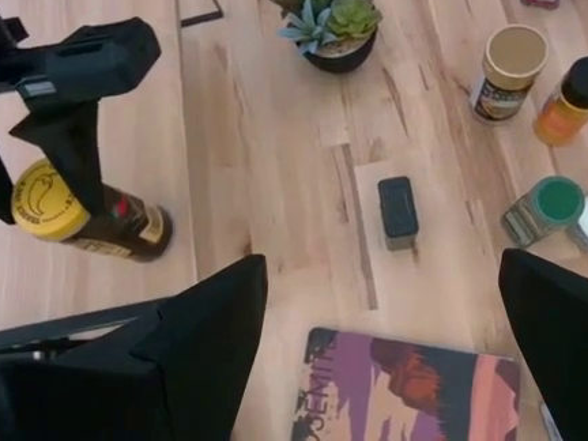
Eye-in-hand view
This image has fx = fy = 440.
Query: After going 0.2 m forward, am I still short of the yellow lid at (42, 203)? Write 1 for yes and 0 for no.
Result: 0
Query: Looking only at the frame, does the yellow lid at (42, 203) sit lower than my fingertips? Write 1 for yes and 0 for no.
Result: 0
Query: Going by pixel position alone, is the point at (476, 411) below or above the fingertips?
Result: below
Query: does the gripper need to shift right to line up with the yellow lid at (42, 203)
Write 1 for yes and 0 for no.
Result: 0
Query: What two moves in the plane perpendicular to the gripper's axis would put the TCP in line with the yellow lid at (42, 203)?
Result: 0.187 m to the left, 0.033 m down
